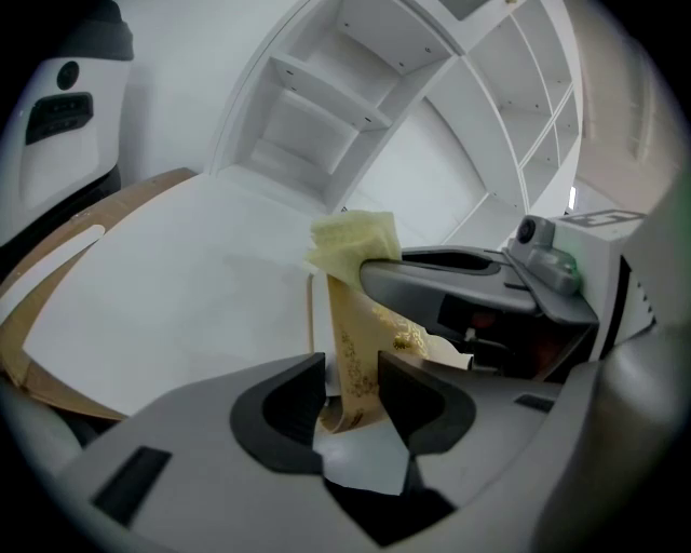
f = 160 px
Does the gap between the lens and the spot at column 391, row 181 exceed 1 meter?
No.
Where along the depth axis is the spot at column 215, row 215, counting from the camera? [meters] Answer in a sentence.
The camera sees the spot at column 215, row 215 at a depth of 0.177 meters.
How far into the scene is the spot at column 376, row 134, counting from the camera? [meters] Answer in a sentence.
The spot at column 376, row 134 has a depth from the camera of 0.288 meters.
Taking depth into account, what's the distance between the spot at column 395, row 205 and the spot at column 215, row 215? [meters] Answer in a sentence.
The spot at column 395, row 205 and the spot at column 215, row 215 are 0.625 meters apart.
